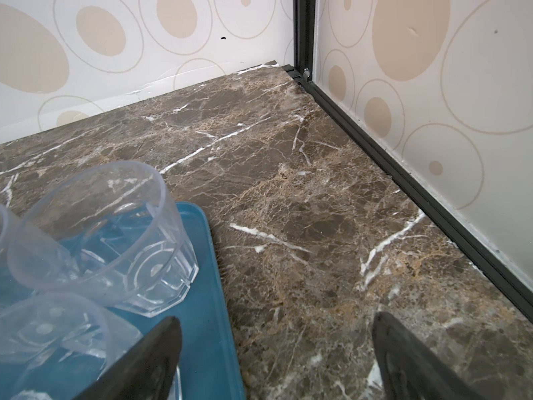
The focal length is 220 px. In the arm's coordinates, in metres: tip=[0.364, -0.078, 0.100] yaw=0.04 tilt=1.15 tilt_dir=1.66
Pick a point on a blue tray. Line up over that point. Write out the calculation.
Blue tray: at (210, 368)
Where the gripper would land: (289, 355)
Gap right in the image ≈ -0.056 m
Gap up in the image ≈ -0.008 m
Image right, in the arm's axes = (cos(yaw), sin(yaw)) = (cos(0.04), sin(0.04)) = (0.999, 0.040)
Image up, in the arm's axes = (-sin(yaw), cos(yaw)) = (-0.040, 0.999)
Move = gap right · image right + gap up · image up = -0.056 · (0.999, 0.040) + (-0.008) · (-0.040, 0.999) = (-0.056, -0.010) m
Goal = tip + move = (0.364, -0.078) + (-0.056, -0.010) = (0.308, -0.088) m
Length of the move = √((-0.056)² + (-0.010)²) = 0.057 m
Lined up before moving (within 0.02 m)? 0.057 ≥ 0.02, so no
